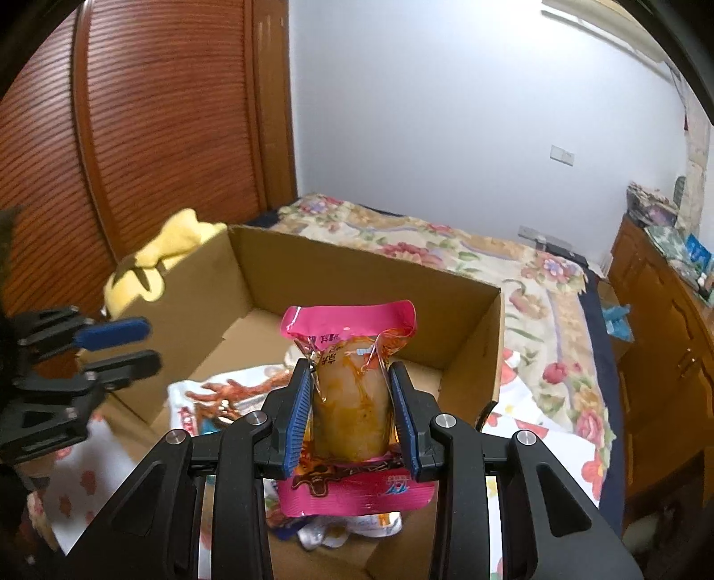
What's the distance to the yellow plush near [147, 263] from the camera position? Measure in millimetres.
528 millimetres
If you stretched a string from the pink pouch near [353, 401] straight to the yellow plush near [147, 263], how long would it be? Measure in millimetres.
663 millimetres
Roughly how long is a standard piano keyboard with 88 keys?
A standard 88-key piano keyboard is about 1.2 metres long.
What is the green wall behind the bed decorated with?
The wall behind the bed is not green; it is plain white with a switch plate on it.
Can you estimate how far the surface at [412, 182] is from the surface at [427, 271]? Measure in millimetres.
1779 millimetres
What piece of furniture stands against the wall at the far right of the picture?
A brown wooden cabinet
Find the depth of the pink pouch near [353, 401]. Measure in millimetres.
98 millimetres
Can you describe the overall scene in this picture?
A black gripper with blue pads holds a sealed snack packet above an open cardboard box containing other packages. The setting looks like a bedroom, with a floral-covered bed behind the box and wooden furniture on both sides.
